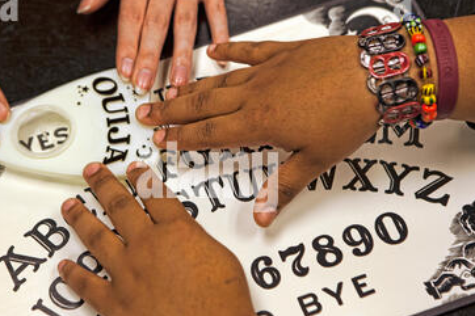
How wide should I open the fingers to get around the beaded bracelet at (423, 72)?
0.7cm
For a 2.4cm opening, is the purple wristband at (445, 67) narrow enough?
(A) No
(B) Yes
B
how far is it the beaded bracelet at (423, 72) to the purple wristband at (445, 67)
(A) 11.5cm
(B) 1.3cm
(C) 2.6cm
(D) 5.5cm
B
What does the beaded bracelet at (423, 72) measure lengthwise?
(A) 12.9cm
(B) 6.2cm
B
